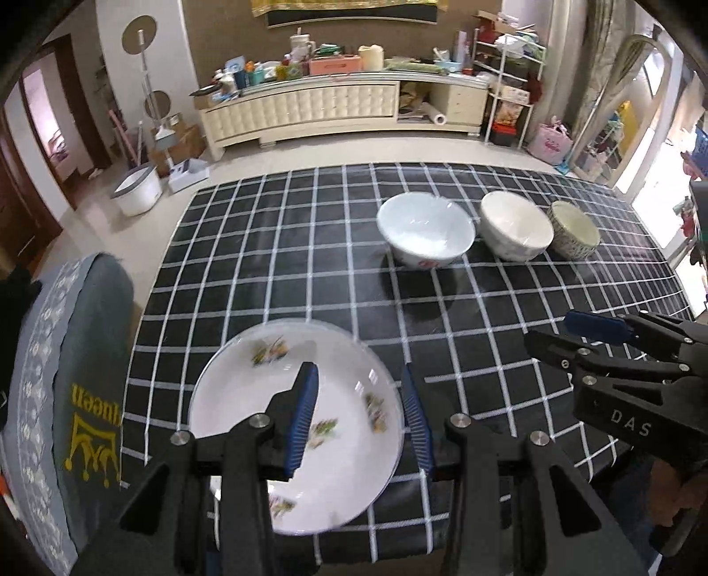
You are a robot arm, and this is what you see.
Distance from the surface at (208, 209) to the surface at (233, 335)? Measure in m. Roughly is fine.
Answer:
About 0.27 metres.
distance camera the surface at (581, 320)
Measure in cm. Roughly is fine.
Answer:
Roughly 14 centimetres.
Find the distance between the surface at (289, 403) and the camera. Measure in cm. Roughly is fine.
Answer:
That's 9 centimetres.
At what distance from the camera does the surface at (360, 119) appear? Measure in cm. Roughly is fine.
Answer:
Estimated at 134 centimetres.
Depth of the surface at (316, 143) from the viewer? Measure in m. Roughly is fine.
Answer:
1.39 metres.
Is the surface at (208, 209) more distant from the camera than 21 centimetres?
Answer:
Yes
